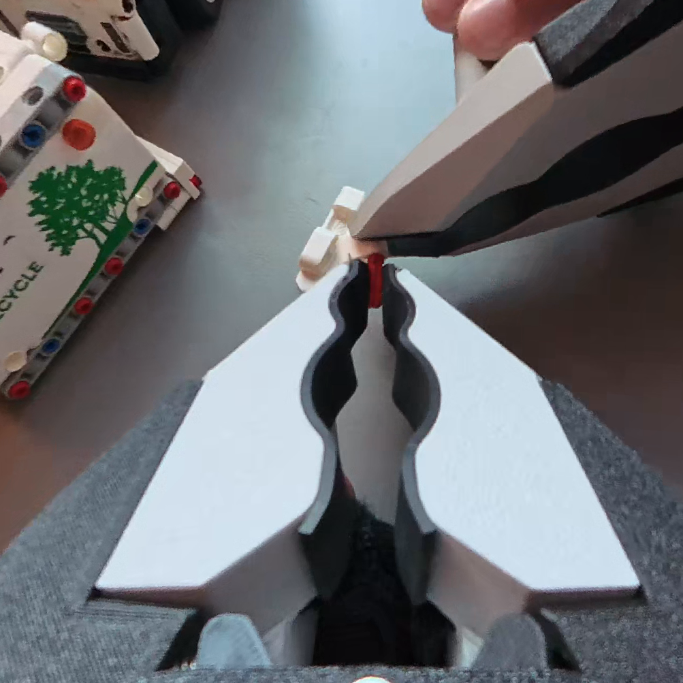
Range to the grey table at 611,373 (cm)? A rough figure will do. Number only. Answer: 15
How far from the camera would you say point 173,353 is (cm)? A rough figure will do. Number only. Answer: 18
Checking: how far is point 216,73 from my camera right now (cm)? A rough figure will do. Number only. Answer: 22
Assess if point 437,147 is at a larger distance from the camera than point 397,119. Answer: no
If you measured from the camera, how much farther would point 172,48 be than point 655,97 (cm)? A rough figure will do. Number only. Answer: 11
What's the range from the camera to point 232,28 (cm)? A rough figure will do. Number only. Answer: 23
